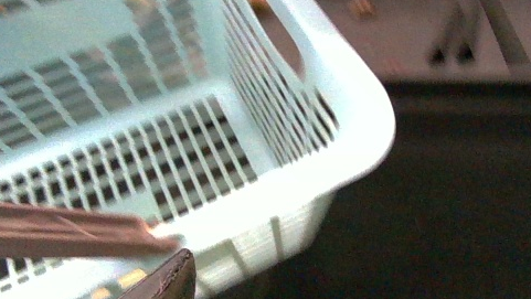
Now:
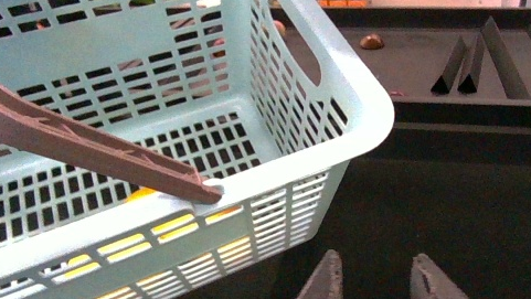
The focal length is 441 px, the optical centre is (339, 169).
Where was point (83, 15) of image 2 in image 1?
[18, 2]
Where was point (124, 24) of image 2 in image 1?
[71, 10]
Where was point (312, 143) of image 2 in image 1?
[301, 145]
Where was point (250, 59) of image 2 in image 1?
[226, 40]
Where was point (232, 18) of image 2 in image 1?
out of view
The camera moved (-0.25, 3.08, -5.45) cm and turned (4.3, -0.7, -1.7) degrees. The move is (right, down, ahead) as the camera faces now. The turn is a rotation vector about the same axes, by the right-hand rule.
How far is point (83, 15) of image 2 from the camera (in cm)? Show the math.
Match in image 1: (18, 2)
Lens distortion: small
Corrected for the turn = (18, 2) rotated by (-4.3, 0.7, 1.7) degrees = (39, 31)
Disparity in x = 39 - 83 = -44 px
Pixels from centre = 39 - 339 = -300 px
Depth = (focal length * move right - pixels from centre * move ahead) / disparity = (441 * (-0.25) - (-300) * (-5.45)) / (-44) = (-110.25 - 1635) / (-44) = -1745.25 / (-44) = 39.7 cm
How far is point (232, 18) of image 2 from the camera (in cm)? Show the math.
Match in image 1: out of view, so can't triangulate
Estimated depth: about 45.2 cm
